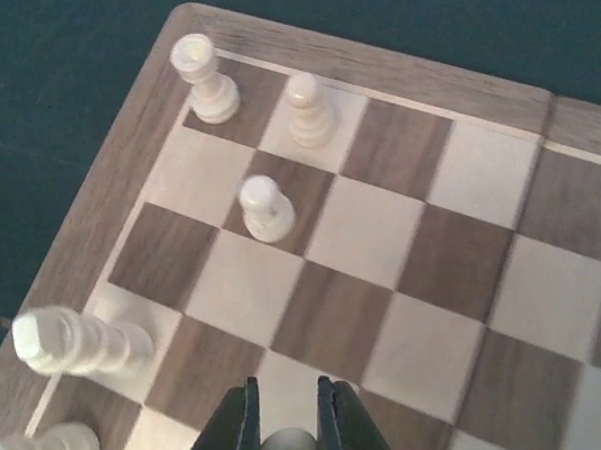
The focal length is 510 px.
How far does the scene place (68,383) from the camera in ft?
0.52

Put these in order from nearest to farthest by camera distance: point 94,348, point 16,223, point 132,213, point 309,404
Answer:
1. point 94,348
2. point 309,404
3. point 132,213
4. point 16,223

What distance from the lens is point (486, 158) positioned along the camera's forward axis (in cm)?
16.8

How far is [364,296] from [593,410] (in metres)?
0.07

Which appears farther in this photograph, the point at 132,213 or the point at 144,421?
the point at 132,213

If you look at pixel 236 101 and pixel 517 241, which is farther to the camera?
pixel 236 101

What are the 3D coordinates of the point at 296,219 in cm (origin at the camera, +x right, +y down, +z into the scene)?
(-0.1, -0.2, 16.8)

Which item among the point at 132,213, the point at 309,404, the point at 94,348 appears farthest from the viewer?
the point at 132,213

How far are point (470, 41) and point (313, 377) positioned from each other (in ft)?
0.48

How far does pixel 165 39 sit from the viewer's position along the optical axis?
7.70 inches

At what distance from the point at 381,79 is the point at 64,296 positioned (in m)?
0.13

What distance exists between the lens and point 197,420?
0.15 m

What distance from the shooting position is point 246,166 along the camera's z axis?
0.577ft

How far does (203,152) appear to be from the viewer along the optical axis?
0.18 meters

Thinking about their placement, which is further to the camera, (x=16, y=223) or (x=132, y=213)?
(x=16, y=223)

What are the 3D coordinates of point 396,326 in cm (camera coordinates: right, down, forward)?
(2.9, 3.0, 15.5)

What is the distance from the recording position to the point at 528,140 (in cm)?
16.9

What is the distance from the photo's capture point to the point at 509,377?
0.485 ft

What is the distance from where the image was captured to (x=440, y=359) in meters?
0.15

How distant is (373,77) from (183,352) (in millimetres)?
113

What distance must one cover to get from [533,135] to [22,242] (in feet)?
0.64

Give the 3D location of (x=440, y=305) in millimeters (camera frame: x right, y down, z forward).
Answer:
(42, 24, 156)

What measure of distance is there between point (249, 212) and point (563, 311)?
0.315 ft
